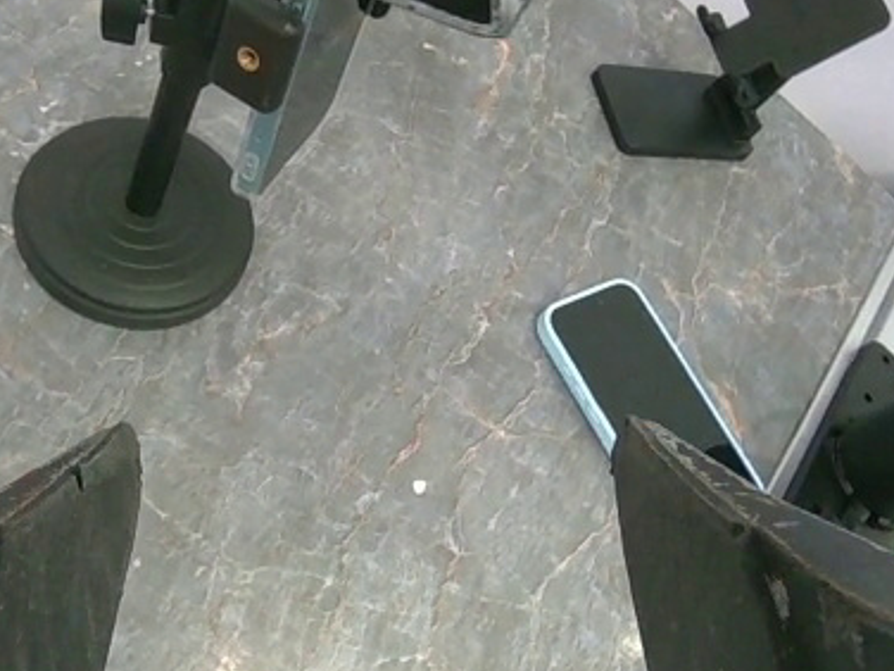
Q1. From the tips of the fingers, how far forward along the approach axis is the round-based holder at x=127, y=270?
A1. 209 mm

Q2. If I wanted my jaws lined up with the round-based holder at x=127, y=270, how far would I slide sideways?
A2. 116 mm left

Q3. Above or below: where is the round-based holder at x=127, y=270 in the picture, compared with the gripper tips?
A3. above

